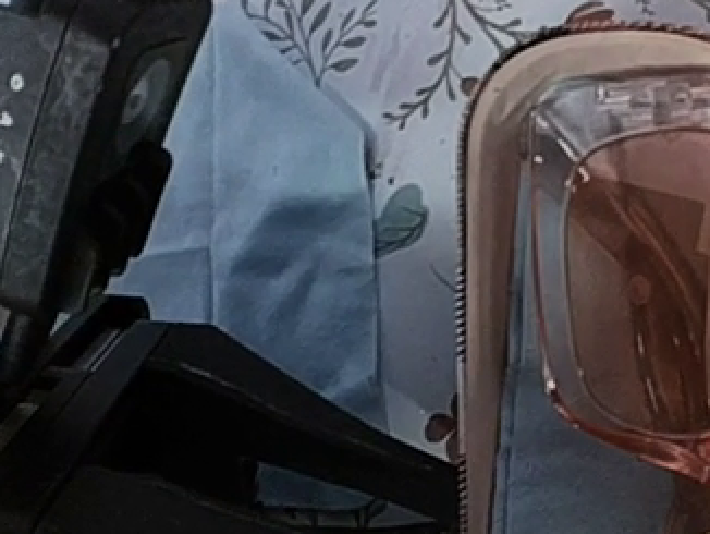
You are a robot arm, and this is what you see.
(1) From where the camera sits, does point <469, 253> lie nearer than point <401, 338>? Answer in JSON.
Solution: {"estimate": true}
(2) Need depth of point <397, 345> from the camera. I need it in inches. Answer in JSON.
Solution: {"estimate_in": 6.6}
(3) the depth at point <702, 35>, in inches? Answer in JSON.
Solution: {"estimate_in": 4.5}
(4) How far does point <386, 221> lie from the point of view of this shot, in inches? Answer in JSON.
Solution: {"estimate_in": 6.8}
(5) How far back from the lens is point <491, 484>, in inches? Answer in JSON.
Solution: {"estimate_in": 4.8}
